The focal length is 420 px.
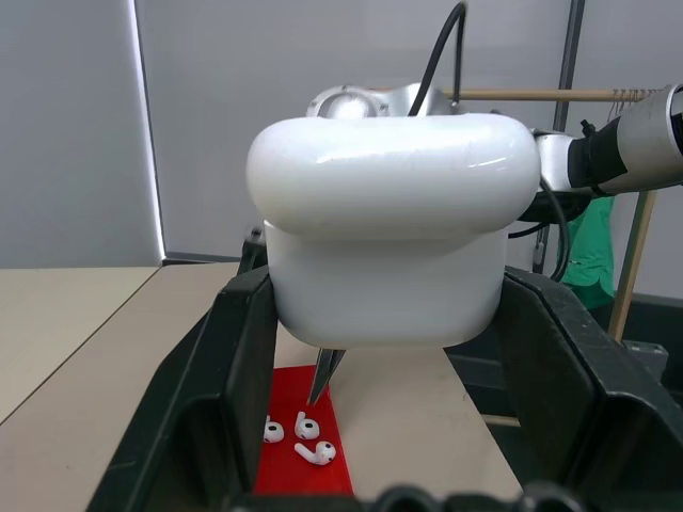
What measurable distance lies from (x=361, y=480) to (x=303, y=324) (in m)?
0.224

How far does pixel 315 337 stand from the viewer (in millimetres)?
93

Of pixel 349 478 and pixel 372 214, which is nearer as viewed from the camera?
pixel 372 214

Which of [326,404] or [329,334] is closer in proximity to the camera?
[329,334]

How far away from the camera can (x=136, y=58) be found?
3.890ft

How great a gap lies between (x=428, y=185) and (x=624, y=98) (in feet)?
3.377

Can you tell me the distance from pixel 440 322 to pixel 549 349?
0.023 meters

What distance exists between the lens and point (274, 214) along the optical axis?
76 mm

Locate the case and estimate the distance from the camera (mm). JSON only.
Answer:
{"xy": [390, 245], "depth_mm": 84}

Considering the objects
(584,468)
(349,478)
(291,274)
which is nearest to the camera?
(584,468)

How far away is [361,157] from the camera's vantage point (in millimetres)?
71

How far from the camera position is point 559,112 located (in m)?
1.085

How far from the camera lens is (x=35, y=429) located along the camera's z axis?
33.6cm

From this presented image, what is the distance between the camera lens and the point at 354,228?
0.249 ft

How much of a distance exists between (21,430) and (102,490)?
379 mm

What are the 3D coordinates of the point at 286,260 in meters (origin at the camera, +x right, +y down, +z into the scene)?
(-0.011, 0.001, 0.087)

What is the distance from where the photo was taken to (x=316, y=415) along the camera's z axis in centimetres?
33.0

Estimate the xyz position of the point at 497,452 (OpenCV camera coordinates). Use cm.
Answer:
(11.0, 13.7, 29.3)
